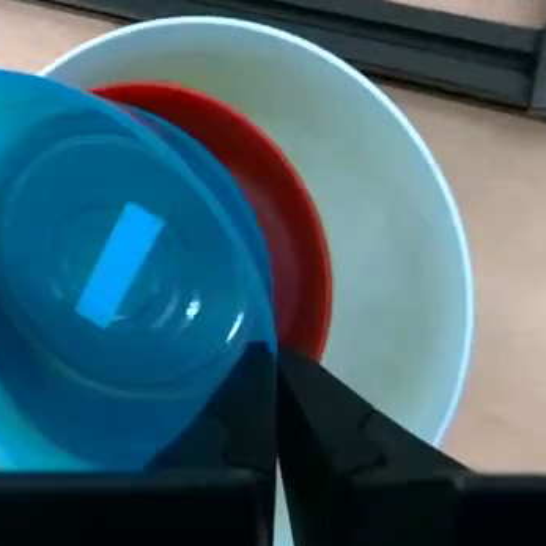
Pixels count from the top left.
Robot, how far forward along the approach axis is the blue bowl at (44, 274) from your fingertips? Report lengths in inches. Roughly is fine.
about 2 inches
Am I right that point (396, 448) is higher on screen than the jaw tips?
no
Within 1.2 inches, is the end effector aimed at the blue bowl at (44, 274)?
no
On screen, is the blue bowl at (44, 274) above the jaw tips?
yes
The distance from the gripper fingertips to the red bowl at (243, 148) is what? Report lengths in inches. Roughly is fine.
about 3 inches
